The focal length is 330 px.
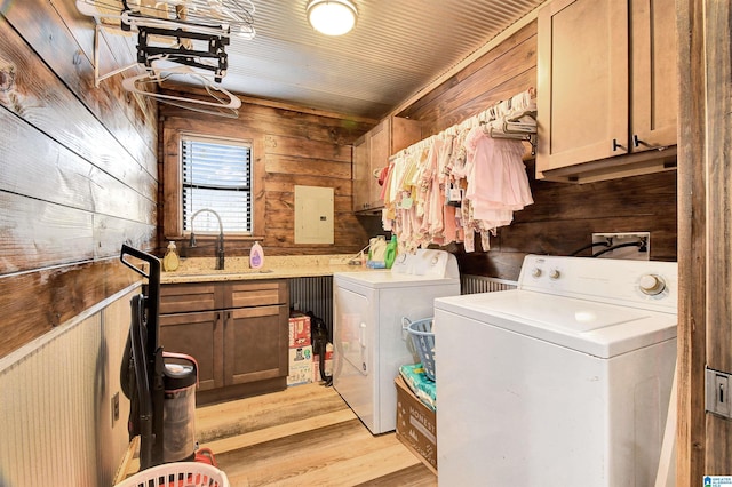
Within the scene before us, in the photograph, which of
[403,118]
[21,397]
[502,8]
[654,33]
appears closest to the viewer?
[21,397]

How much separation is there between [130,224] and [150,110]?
114 centimetres

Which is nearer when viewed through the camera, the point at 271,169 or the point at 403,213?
the point at 403,213

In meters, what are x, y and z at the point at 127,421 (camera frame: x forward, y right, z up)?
(1.71, -1.23, -0.91)

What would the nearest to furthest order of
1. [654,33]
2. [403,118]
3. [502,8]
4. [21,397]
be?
[21,397]
[654,33]
[502,8]
[403,118]

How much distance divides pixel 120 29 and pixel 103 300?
40.2 inches

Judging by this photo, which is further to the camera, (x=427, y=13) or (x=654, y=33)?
(x=427, y=13)

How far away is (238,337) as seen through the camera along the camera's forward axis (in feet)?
7.99

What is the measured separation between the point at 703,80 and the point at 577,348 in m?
0.65

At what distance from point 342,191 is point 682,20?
9.93 feet

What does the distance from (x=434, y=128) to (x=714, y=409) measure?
252 cm

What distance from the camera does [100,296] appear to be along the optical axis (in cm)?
131

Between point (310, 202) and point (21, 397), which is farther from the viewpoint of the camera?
point (310, 202)

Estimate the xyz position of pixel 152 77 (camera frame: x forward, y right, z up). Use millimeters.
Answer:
(1380, -883, 689)

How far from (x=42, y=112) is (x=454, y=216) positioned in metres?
1.71

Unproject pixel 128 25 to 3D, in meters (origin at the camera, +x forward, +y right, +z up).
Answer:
(1.12, -0.80, 0.74)

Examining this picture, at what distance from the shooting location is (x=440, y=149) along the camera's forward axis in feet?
6.25

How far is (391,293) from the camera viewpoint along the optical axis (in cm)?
202

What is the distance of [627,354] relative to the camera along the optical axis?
874 mm

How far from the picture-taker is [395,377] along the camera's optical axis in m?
2.03

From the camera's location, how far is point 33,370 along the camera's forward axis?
2.75 ft

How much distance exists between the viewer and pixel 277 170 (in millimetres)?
3227

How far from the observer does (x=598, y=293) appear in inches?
51.9
